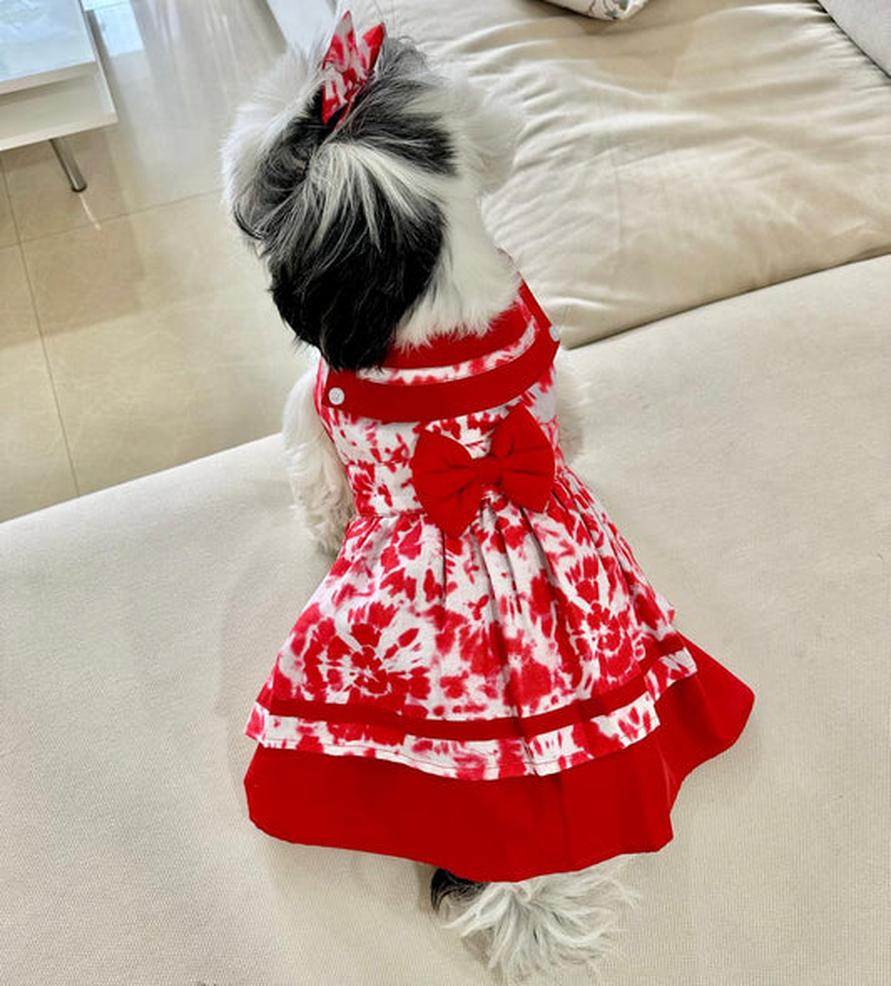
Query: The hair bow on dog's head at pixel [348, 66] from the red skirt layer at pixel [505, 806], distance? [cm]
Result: 44.9 centimeters.
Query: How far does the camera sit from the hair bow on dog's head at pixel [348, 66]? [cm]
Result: 76.7 centimeters.
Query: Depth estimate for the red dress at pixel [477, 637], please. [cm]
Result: 82.7 centimeters.
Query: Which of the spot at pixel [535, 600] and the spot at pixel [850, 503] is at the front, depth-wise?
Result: The spot at pixel [535, 600].
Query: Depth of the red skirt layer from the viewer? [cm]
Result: 82.4 centimeters.
